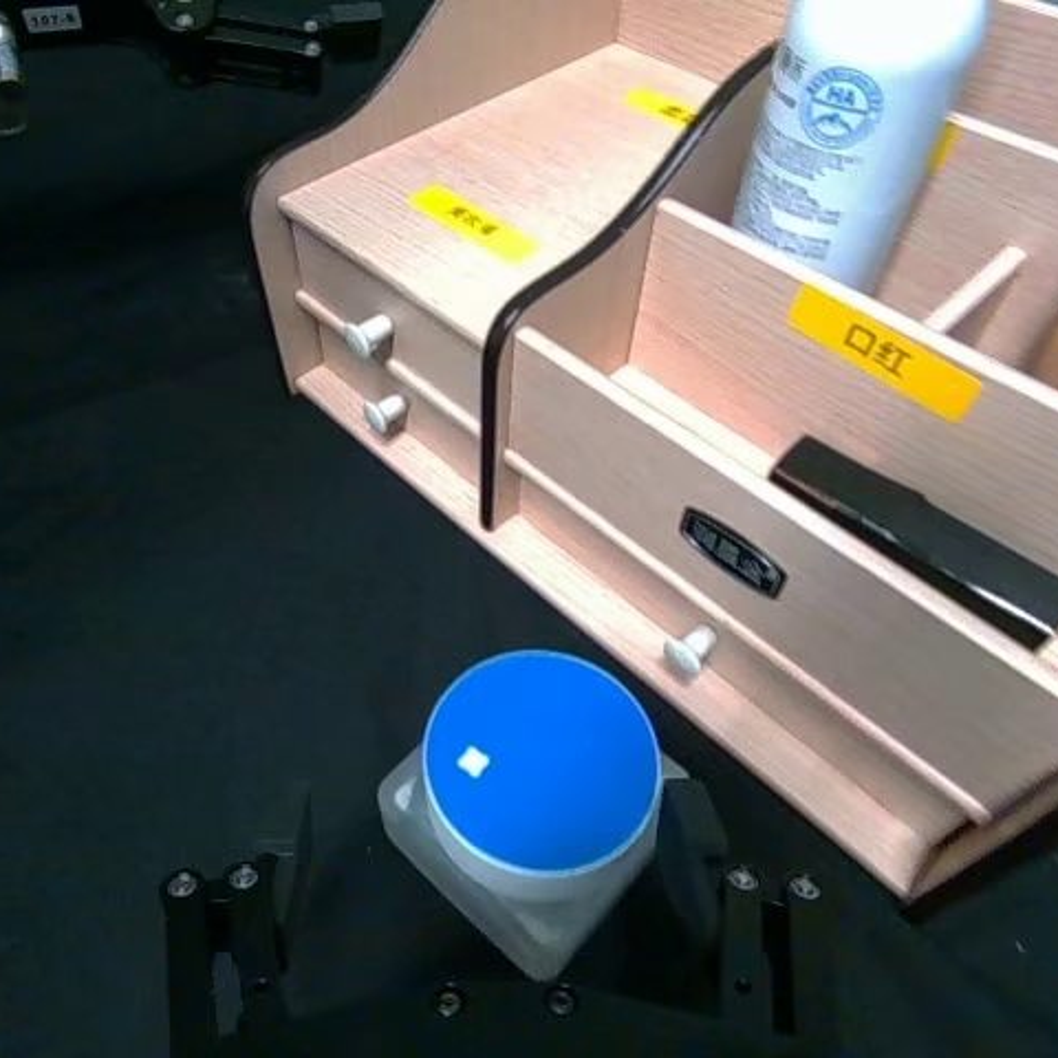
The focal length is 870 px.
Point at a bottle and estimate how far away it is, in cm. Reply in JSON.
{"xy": [871, 71], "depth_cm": 19.4}
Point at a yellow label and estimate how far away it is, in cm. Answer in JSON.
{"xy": [865, 342], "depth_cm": 21.7}
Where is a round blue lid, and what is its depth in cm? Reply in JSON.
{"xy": [543, 765], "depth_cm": 19.8}
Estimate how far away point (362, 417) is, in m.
0.331
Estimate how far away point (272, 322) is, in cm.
32.0
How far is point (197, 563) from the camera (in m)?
0.298
